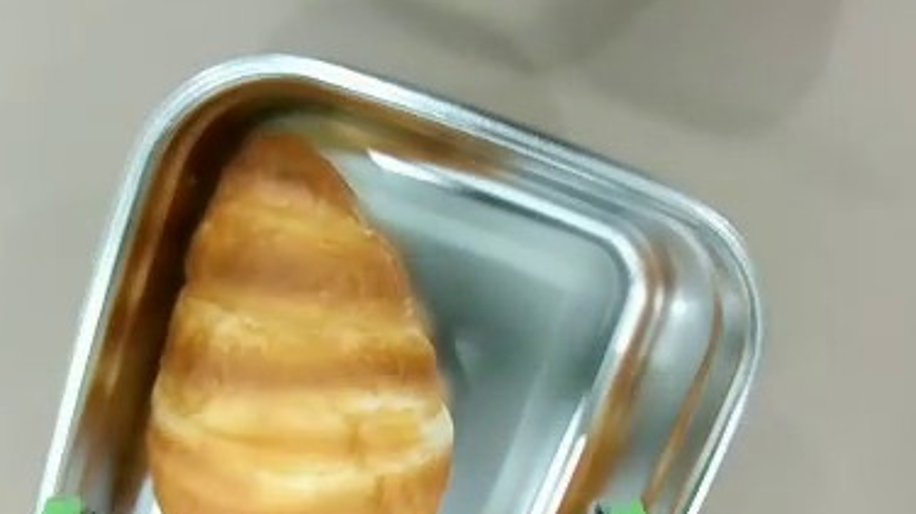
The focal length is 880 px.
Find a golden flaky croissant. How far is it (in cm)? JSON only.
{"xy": [300, 420], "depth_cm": 18.1}
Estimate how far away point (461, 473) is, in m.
0.22
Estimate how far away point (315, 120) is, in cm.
20.3
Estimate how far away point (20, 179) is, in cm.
22.1
